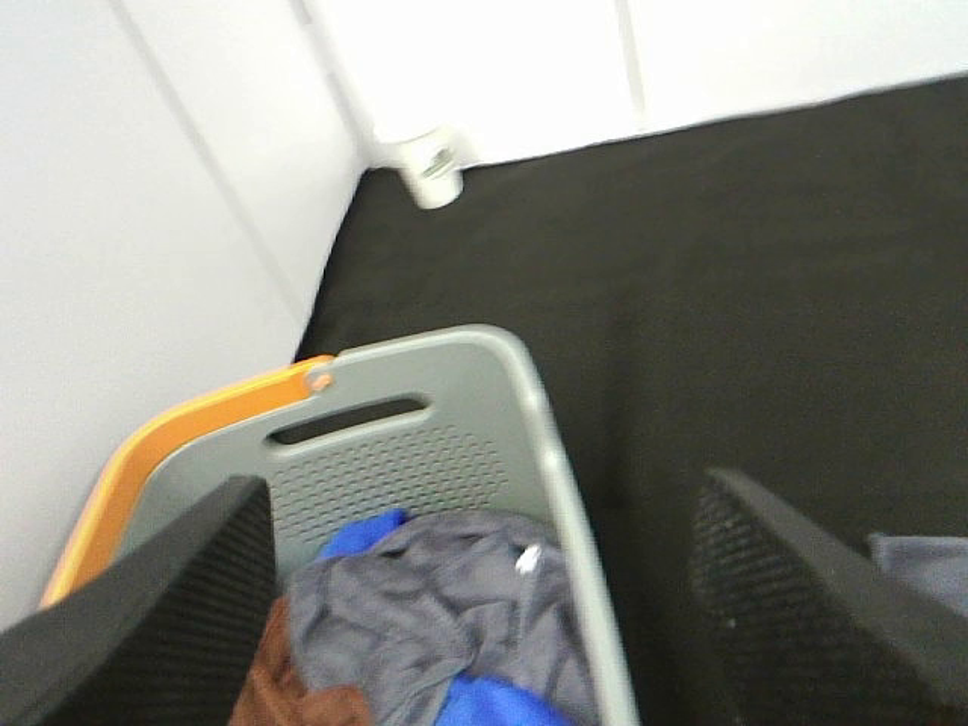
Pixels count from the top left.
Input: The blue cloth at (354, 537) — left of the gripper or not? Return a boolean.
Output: true
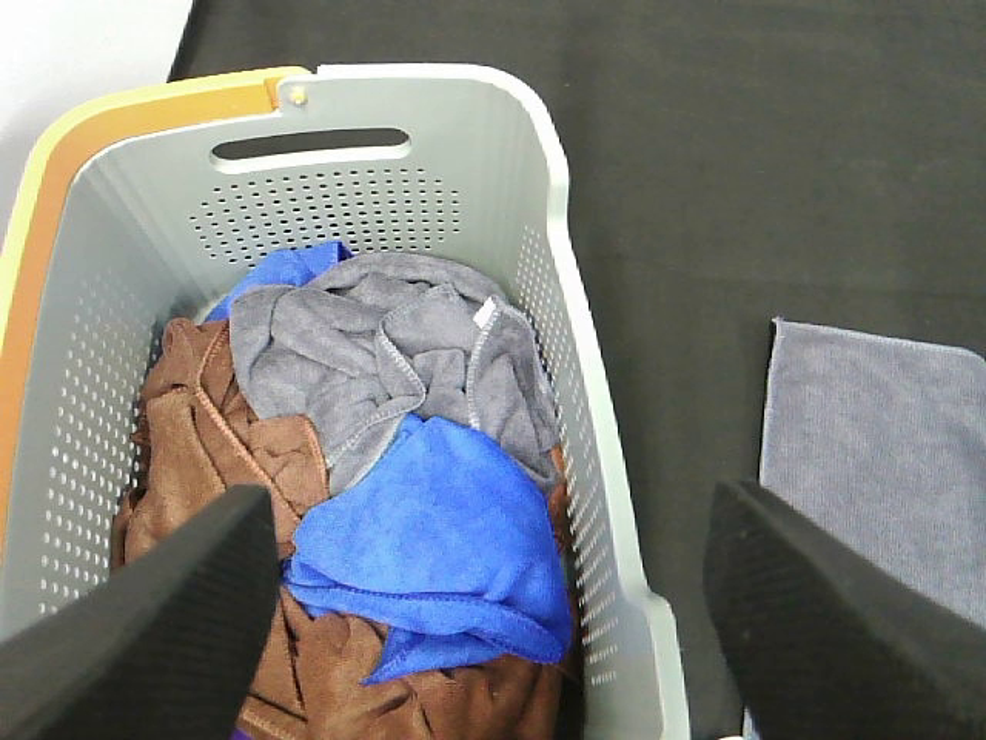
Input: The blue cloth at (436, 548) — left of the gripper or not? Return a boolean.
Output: true
